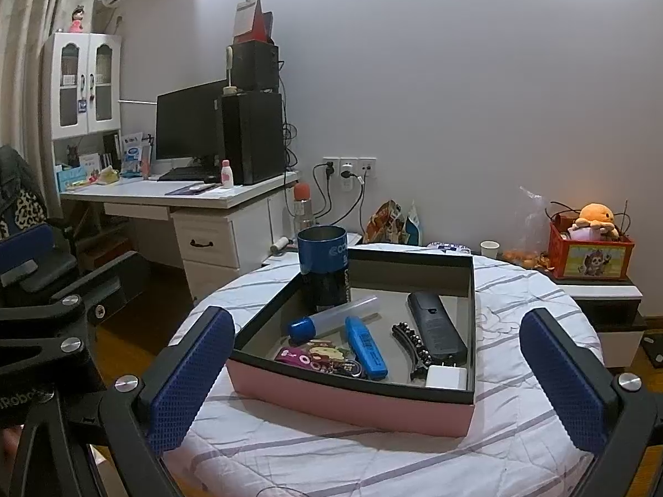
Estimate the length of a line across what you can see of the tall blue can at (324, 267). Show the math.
True span ≈ 5.8 cm
Edge pixels: (301, 269), (347, 266)
Apparent span = sqrt((347 - 301)^2 + (269 - 266)^2) = 46 px
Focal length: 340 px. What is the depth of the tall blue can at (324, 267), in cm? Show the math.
Distance from the camera = focal length * true span / apparent span = 340 * 5.8 / 46 = 42.9 cm
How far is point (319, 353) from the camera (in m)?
0.329
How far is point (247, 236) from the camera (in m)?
1.145
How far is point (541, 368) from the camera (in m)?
0.091
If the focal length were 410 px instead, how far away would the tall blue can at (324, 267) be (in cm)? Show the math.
Distance from the camera = focal length * true span / apparent span = 410 * 5.8 / 46 = 51.7 cm
